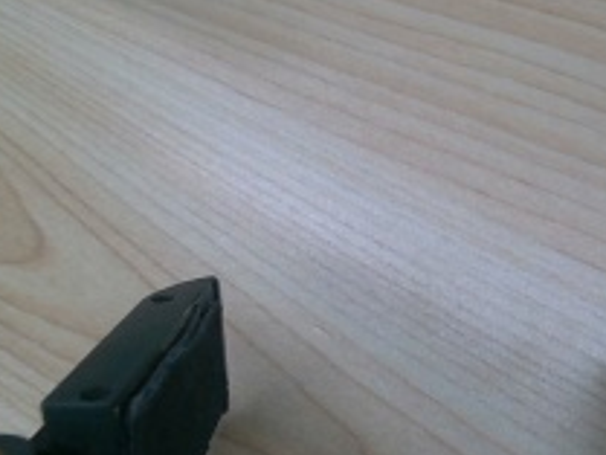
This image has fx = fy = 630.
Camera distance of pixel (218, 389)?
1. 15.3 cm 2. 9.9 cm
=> 2
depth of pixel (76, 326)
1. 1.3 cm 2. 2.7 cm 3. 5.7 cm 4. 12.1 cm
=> 4
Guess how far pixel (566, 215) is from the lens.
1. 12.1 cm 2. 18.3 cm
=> 1
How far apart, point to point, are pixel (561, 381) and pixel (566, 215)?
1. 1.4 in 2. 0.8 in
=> 1
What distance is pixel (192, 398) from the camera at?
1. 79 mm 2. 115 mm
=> 1
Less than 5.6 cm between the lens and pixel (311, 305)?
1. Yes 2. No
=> 2
